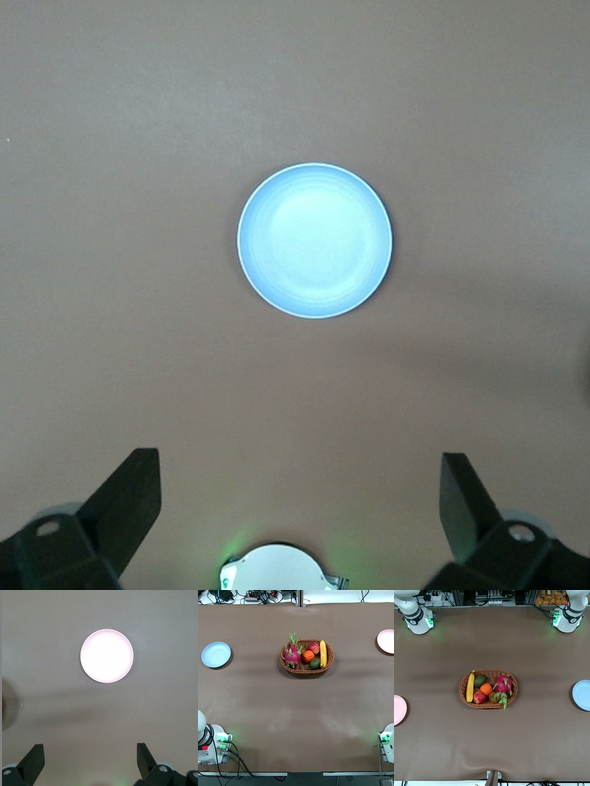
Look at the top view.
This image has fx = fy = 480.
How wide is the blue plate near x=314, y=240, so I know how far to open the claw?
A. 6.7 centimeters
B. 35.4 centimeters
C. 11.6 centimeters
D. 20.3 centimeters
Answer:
D
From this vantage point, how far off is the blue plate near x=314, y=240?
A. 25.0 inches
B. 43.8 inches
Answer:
A
